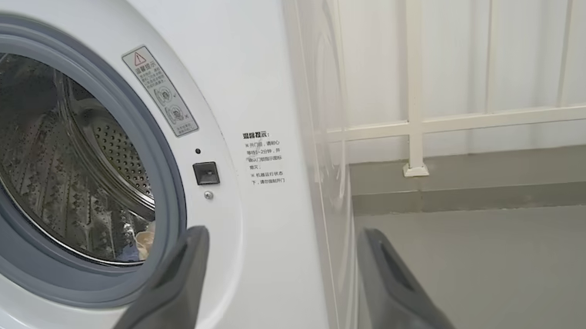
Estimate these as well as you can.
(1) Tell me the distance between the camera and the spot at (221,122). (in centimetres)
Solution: 29 cm
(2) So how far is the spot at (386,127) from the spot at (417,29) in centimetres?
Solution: 24 cm
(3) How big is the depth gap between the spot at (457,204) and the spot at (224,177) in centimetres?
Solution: 63 cm
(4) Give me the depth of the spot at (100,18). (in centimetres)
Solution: 29 cm
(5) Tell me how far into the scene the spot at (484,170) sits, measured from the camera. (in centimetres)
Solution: 100 cm
